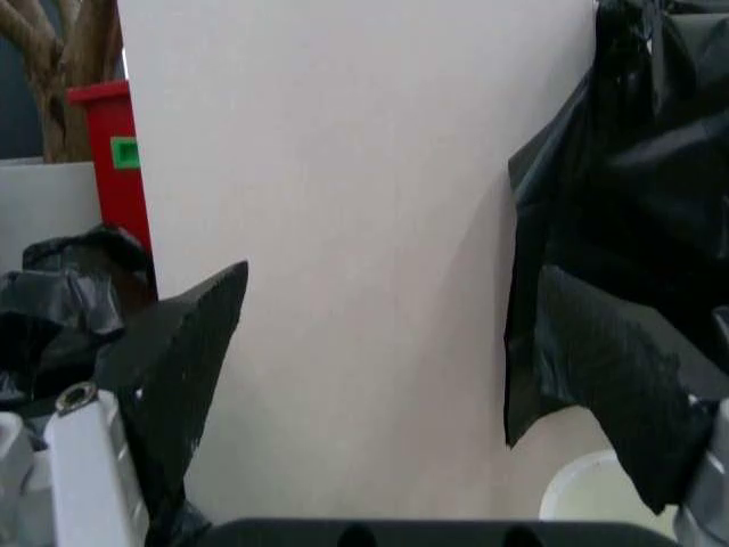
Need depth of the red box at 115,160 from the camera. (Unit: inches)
Roughly 24.1 inches from the viewpoint.
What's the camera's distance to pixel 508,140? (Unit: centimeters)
45.3 centimeters, roughly.
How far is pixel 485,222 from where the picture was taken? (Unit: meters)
Roughly 0.472 meters from the viewpoint.
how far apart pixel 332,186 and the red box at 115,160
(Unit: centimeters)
I get 40.4 centimeters.
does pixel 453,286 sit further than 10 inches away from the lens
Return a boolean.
true
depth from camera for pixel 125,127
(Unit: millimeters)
Around 602 millimeters.
